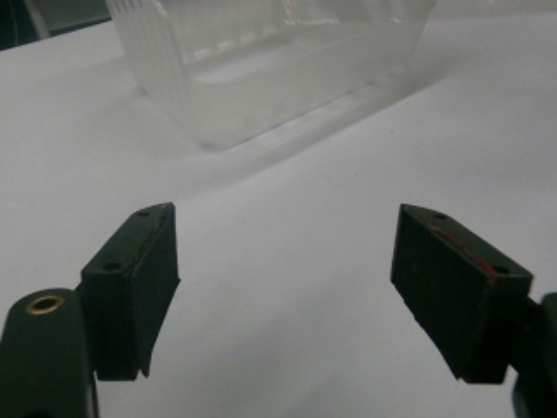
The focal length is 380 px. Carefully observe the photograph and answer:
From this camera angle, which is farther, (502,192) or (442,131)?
(442,131)

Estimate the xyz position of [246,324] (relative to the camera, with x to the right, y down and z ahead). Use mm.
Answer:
(-15, 53, 173)

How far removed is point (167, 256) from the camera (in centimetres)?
9.1

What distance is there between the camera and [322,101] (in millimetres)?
290

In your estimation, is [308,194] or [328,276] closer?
[328,276]

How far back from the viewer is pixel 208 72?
1.079ft

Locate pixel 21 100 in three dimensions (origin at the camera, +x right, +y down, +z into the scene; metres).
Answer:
(-0.215, -0.091, 0.298)

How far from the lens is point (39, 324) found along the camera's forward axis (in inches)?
2.33

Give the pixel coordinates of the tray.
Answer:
(263, 61)

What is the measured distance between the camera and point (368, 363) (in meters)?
0.163

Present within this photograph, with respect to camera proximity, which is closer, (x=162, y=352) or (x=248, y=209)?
(x=162, y=352)

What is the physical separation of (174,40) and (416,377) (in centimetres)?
19.7

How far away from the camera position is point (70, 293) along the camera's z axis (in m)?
0.067

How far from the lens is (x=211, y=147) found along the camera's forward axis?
10.19 inches

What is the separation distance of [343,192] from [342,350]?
9.8 cm

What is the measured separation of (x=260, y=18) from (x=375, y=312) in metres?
0.302

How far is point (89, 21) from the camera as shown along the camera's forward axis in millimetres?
1514

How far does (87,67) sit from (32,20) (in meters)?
1.536
